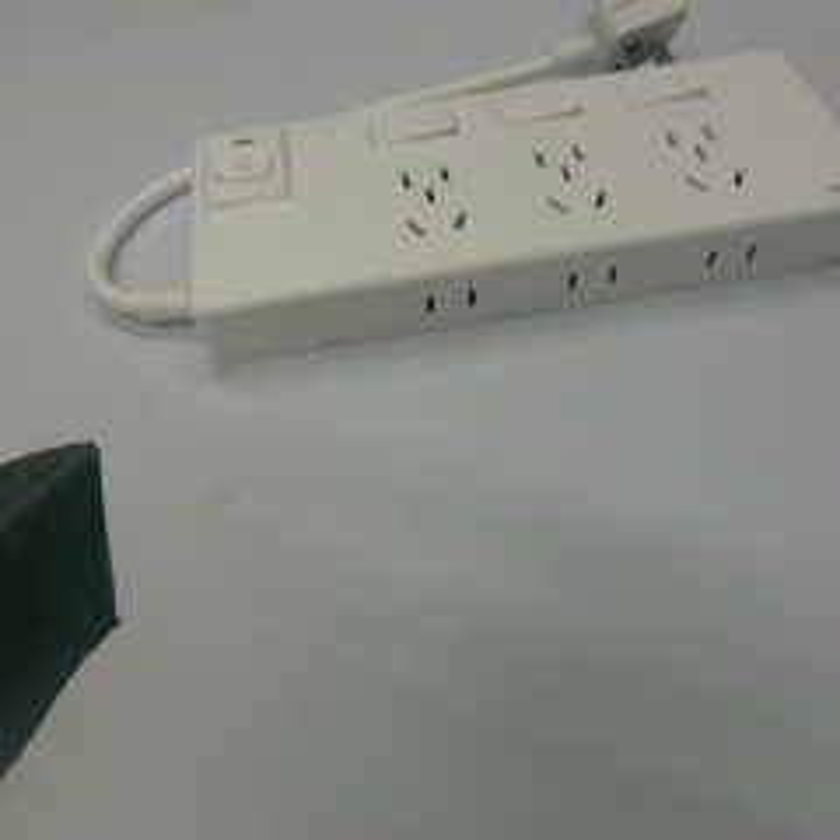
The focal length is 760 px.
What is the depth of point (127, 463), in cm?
21.8
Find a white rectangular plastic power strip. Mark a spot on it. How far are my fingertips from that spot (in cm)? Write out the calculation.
Where the fingertips would meet: at (465, 463), depth ≈ 11.2 cm
White rectangular plastic power strip: at (540, 201), depth ≈ 23.4 cm
Ahead = object depth - fingertip depth = 23.4 - 11.2 = 12.2 cm
Right of the fingertips ≈ 3.3 cm
Down from the fingertips ≈ -7.3 cm
Distance = √(ahead² + right² + down²) = √(12.2² + 3.3² + (-7.3)²) = 14.6 cm
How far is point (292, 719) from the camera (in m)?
0.172
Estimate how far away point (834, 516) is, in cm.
19.2
